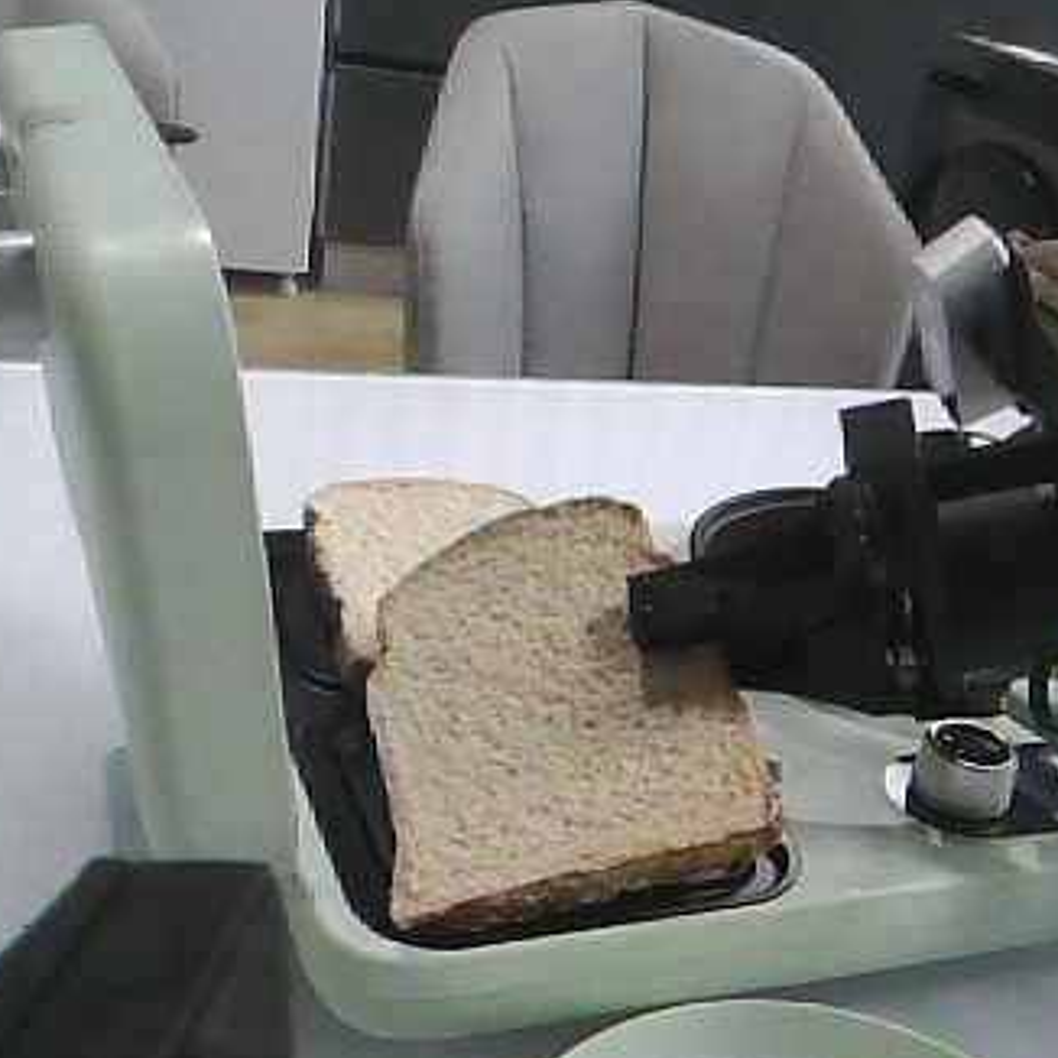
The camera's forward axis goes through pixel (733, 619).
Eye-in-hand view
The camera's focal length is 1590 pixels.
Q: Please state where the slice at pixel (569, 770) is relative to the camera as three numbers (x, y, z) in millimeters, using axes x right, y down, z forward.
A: (-46, 43, 447)
